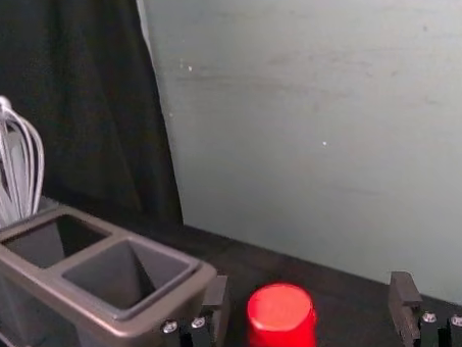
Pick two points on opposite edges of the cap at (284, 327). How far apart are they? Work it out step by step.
Physical size ≈ 3.0 cm
Edge pixels: (248, 330), (316, 325)
Apparent size = √((316 − 248)² + (330 − 325)²) = 68 px
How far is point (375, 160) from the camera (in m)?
0.729
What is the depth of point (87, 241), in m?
0.274
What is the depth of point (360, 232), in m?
0.793
